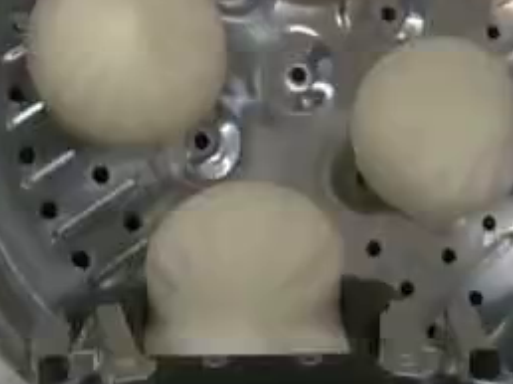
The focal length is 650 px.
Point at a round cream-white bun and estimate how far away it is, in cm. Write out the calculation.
Pixel: (128, 50)
Endpoints: (28, 49), (225, 49)
Size in pixels = 225 − 28 = 197 px
True size ≈ 7.1 cm
Distance = focal length × true size / size in pixels = 650 × 7.1 / 197 = 23.4 cm
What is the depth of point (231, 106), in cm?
27.2
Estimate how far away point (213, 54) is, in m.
0.237
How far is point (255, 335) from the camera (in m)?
0.192
